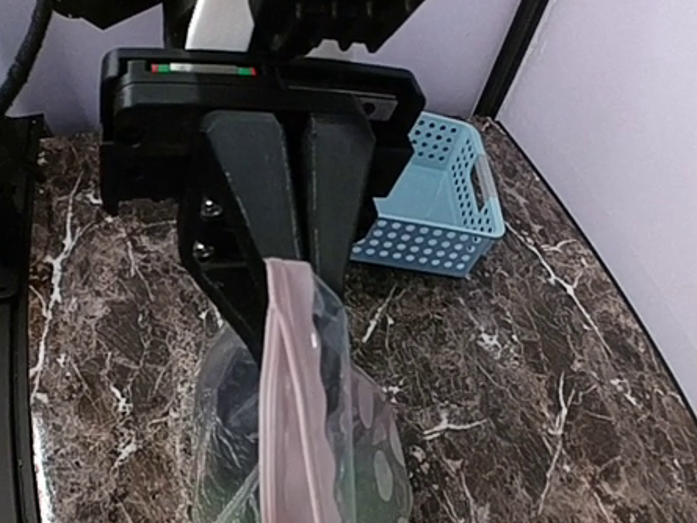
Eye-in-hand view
how far away is the spot at (495, 227) from the camera in this shot
In cm, please. Spell it out.
fifty-six centimetres
Tell me the distance from the camera to the spot at (594, 252). In cm, please. Spell it out.
seventy-three centimetres
How far into the scene is the spot at (539, 194), counting from the camera? In cm, please. Spell it out.
seventy-six centimetres
From the camera, how far is the spot at (628, 224)? In cm, please. Spell it out.
sixty-seven centimetres
